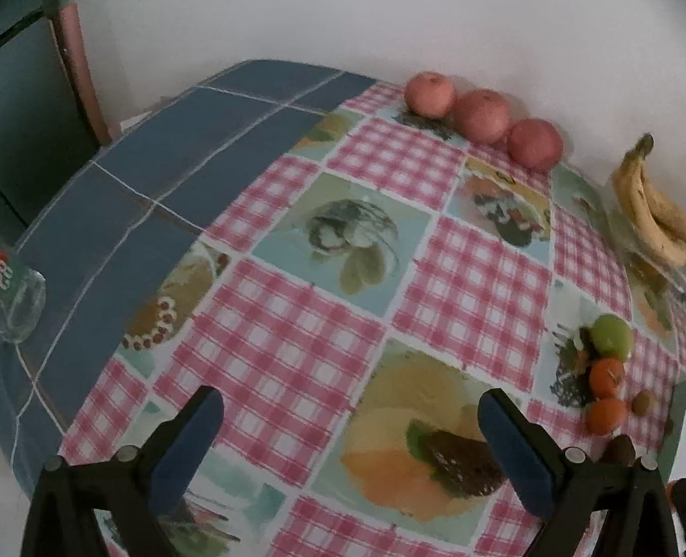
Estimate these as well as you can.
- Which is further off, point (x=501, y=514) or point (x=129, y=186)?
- Point (x=129, y=186).
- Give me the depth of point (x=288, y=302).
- 215 mm.
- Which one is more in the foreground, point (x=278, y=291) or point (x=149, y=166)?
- Point (x=278, y=291).
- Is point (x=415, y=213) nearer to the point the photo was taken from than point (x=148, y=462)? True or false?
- False.
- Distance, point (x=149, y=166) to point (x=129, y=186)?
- 36 mm.
